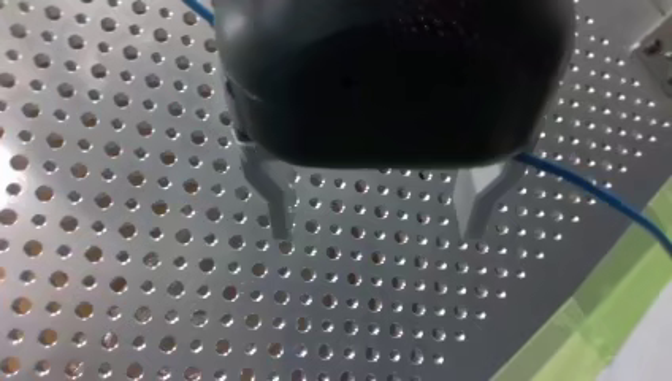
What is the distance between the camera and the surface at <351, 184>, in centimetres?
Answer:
The surface at <351, 184> sits about 29.5 centimetres away.
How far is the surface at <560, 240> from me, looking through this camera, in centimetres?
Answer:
It's roughly 33.0 centimetres from the lens.
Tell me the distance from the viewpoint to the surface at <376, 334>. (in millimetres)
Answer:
Somewhere near 285 millimetres.
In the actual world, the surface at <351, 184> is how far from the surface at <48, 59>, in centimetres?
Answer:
My estimate is 18.2 centimetres.
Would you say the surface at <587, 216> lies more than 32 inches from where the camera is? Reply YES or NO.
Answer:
NO
